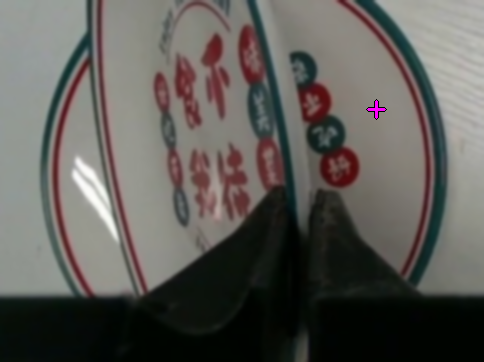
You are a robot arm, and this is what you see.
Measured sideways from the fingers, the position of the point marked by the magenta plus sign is 3 centimetres to the right.
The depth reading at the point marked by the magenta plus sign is 26 centimetres.
